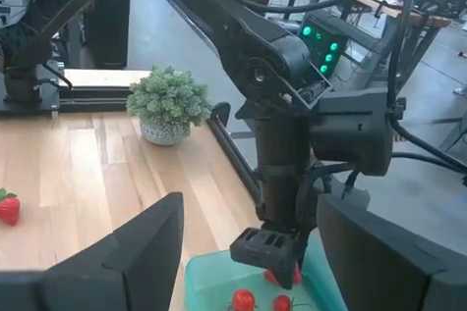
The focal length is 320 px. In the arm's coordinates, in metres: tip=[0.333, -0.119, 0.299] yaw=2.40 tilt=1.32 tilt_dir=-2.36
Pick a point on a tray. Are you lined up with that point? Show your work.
Tray: pixel (205, 287)
Spot straight below the gripper: below the picture
Gap right in the picture ≈ 0.043 m
Gap up in the picture ≈ 0.164 m
Picture right, in the arm's axes = (cos(yaw), sin(yaw)) = (cos(2.40), sin(2.40)) = (-0.737, 0.675)
Picture up, in the arm's axes = (-sin(yaw), cos(yaw)) = (-0.675, -0.737)
Move = gap right × picture right + gap up × picture up = 0.043 × (-0.737, 0.675) + 0.164 × (-0.675, -0.737) = (-0.142, -0.092) m
New position = tip + move = (0.333, -0.119) + (-0.142, -0.092) = (0.191, -0.211) m
Length of the move = √((-0.142)² + (-0.092)²) = 0.169 m
Lined up (within 0.02 m)? 0.169 ≥ 0.02, so no
